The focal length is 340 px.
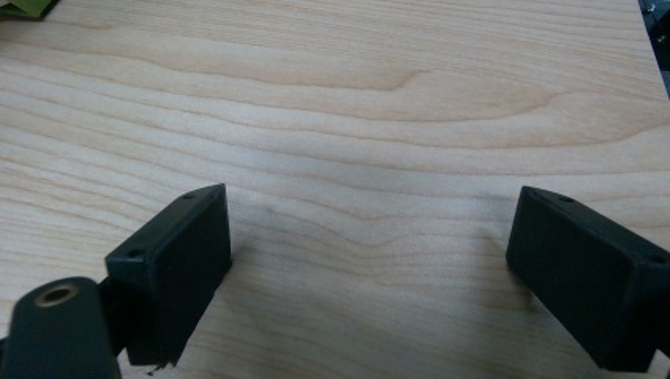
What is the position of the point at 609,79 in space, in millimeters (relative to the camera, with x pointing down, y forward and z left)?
(-43, 132, -107)

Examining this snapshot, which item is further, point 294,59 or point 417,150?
point 294,59

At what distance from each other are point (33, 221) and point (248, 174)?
0.222 ft

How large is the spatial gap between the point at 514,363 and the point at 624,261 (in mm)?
44

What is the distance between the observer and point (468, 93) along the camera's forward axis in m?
0.130

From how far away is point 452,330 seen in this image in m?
0.092

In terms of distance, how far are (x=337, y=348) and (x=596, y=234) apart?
64 mm

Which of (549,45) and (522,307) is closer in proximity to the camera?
(522,307)

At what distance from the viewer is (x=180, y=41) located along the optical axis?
144 millimetres

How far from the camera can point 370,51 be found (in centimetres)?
14.0

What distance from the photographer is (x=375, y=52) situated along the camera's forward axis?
140mm

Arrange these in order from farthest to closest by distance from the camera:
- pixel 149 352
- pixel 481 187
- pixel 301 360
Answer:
pixel 481 187 > pixel 301 360 > pixel 149 352

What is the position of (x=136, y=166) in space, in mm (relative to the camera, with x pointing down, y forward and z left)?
(-8, 116, 67)

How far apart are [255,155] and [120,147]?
0.048 m

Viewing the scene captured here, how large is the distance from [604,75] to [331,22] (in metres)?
0.112

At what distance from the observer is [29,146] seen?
12.0 centimetres

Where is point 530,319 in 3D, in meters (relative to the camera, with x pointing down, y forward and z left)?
(0.036, 0.093, -0.053)

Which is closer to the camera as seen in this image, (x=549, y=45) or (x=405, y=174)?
(x=405, y=174)

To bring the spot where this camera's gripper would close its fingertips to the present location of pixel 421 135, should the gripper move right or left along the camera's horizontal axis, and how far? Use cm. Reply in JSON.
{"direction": "right", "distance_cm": 2.2}

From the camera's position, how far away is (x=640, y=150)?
4.62 inches

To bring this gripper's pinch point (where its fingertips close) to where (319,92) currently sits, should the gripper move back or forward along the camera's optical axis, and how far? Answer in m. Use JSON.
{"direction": "forward", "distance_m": 0.018}

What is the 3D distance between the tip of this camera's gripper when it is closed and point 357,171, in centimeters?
1.3

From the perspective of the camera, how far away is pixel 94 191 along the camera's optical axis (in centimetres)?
11.1

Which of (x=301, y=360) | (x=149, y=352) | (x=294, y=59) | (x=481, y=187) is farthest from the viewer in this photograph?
(x=294, y=59)

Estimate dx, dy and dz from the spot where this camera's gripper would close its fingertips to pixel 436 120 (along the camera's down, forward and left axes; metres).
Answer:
(-0.031, 0.011, -0.028)

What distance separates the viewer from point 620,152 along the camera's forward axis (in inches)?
4.61

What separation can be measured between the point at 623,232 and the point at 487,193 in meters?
0.046
